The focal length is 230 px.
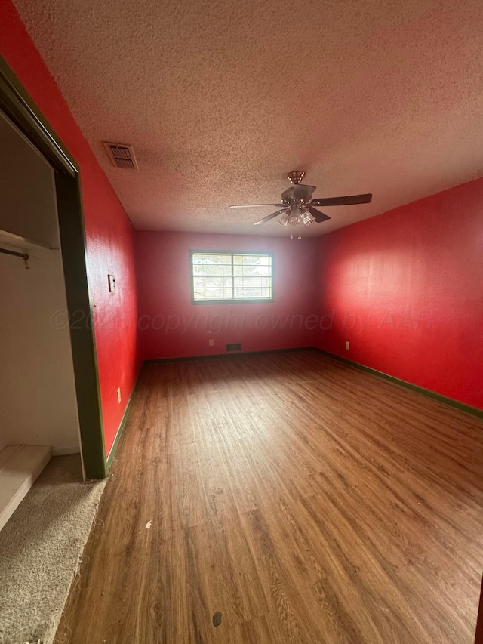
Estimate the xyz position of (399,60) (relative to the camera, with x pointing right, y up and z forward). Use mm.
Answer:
(749, 1241, 1084)

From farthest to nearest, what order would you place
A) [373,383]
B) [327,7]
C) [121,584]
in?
[373,383]
[121,584]
[327,7]

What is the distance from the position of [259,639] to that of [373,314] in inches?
143

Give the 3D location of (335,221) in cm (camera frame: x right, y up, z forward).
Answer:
(152, 162, 369)

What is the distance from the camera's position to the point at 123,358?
2514mm

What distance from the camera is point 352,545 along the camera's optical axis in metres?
1.22

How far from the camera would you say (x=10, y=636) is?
34.7 inches

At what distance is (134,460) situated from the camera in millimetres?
1832

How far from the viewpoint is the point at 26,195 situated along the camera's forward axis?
4.58 feet

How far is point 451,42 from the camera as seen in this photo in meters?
1.01

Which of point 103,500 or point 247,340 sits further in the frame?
point 247,340

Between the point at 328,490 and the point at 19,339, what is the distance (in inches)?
96.6

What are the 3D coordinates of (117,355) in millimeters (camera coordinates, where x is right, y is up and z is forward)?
(-1219, -333, 2246)

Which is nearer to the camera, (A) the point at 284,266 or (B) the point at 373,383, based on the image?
(B) the point at 373,383

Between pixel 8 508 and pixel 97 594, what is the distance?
2.60 ft

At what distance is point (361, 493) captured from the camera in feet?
5.01

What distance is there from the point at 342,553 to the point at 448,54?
8.12 feet

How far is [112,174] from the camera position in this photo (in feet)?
6.89

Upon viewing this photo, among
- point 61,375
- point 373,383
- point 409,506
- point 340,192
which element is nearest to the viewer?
point 409,506

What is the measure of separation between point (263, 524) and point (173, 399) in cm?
187

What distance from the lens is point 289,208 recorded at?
2.27 m

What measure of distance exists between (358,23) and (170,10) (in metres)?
0.75

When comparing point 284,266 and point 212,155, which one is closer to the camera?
point 212,155
